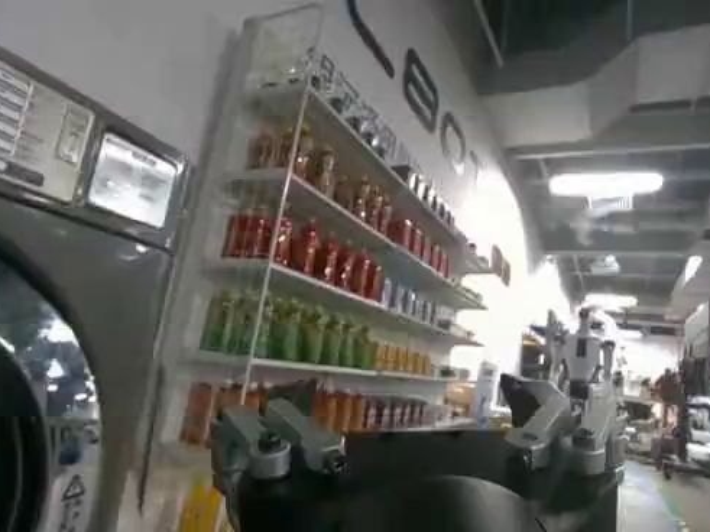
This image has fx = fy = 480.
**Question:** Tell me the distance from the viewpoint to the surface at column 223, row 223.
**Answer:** About 177.6 cm.

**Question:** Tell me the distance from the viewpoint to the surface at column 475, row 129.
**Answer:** About 462.1 cm.

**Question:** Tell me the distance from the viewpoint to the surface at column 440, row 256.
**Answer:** About 311.9 cm.

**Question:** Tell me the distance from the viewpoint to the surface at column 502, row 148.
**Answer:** About 549.3 cm.

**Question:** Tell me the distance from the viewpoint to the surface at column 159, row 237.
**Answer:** About 62.8 cm.

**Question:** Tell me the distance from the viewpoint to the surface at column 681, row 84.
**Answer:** About 426.3 cm.

